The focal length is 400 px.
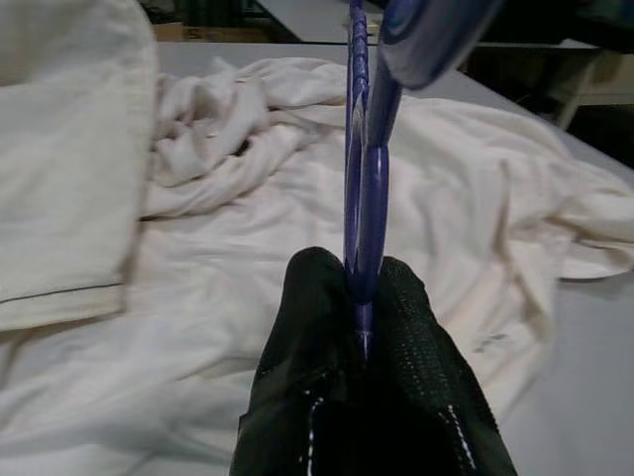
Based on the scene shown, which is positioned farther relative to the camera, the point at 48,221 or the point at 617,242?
the point at 617,242

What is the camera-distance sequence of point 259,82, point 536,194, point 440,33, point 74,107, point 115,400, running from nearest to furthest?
point 440,33
point 115,400
point 74,107
point 536,194
point 259,82

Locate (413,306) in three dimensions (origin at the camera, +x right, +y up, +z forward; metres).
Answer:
(0.017, -0.013, 0.071)

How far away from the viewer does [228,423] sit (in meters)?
0.16

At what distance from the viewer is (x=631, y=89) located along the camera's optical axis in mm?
993

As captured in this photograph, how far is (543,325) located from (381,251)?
0.644 feet

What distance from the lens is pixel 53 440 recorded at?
15.4 centimetres

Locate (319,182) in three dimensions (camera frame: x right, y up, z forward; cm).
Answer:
(0.2, 4.0, 31.6)

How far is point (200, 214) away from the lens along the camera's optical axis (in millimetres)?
269

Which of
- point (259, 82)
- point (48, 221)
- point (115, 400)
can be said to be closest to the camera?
point (115, 400)

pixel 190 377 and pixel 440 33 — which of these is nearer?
pixel 440 33

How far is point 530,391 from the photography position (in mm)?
199

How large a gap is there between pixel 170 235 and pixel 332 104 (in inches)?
7.55

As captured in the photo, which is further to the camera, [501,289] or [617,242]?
[617,242]

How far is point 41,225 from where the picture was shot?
19.4cm

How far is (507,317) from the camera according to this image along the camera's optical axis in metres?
0.23

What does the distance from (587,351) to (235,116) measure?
10.68 inches

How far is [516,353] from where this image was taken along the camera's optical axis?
20.8 centimetres

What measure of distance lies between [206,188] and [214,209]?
0.02m

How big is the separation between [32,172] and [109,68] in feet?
0.31

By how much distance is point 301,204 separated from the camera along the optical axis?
0.973 feet

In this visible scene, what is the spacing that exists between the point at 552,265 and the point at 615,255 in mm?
53

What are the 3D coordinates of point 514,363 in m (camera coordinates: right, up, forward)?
(0.101, -0.066, 0.203)
